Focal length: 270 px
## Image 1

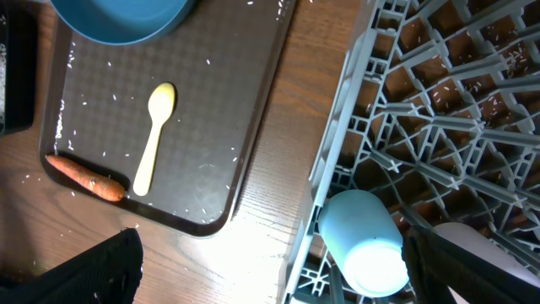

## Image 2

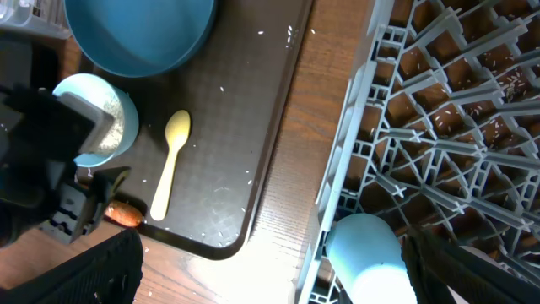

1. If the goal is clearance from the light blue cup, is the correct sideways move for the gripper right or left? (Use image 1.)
Left
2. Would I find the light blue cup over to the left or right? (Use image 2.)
Left
